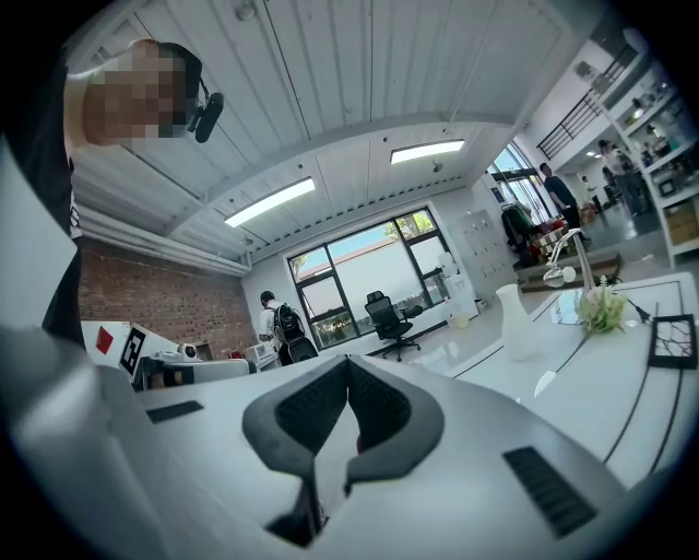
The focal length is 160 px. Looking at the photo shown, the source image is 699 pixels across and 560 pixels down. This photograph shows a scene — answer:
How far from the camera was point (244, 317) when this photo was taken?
3.008m

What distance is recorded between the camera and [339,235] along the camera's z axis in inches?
142.56

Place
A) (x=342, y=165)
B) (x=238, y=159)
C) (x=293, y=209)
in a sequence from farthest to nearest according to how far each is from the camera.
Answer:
(x=293, y=209)
(x=342, y=165)
(x=238, y=159)

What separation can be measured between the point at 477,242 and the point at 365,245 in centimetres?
237.4

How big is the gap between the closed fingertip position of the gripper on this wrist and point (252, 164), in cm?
219.4

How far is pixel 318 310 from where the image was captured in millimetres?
3558

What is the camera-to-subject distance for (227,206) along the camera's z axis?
184.2 cm

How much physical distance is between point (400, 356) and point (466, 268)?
2.276m

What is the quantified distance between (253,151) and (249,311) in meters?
3.079

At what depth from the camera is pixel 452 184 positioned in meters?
3.389

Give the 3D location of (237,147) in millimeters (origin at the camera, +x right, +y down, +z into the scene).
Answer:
(-1138, -1289, 1202)

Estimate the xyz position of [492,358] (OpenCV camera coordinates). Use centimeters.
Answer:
(45.0, 26.3, 40.4)

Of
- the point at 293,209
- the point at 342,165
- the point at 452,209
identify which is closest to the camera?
the point at 342,165

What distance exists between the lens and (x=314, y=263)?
12.054ft

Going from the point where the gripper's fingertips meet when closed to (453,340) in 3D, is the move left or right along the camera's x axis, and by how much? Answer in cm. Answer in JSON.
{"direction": "right", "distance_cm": 156.1}

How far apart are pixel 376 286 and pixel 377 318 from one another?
82.9 cm

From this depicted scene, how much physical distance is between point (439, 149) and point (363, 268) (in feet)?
8.520

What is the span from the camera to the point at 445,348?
2094 mm

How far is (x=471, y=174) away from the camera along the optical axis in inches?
121.68

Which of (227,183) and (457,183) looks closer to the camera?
(227,183)

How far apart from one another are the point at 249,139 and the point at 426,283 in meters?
3.785

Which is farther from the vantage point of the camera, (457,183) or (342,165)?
(457,183)

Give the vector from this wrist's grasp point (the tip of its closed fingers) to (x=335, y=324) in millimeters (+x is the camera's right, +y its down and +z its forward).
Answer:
(-336, 987, 3390)

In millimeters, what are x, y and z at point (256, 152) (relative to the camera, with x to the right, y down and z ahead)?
(-1014, -1313, 1368)

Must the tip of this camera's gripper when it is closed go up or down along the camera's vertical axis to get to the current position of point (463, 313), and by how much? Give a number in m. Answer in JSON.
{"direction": "down", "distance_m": 0.615}

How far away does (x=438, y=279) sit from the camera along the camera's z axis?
11.273 ft

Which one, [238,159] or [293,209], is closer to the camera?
[238,159]
